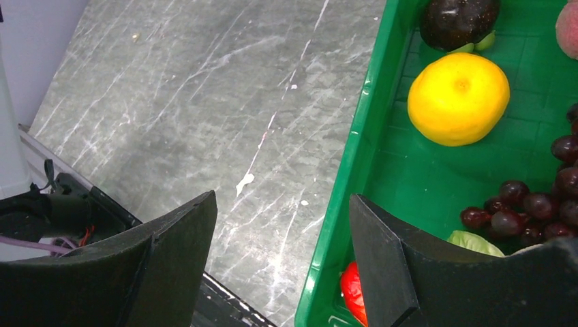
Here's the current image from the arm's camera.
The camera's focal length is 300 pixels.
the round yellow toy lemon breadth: 7cm
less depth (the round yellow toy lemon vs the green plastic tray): The round yellow toy lemon
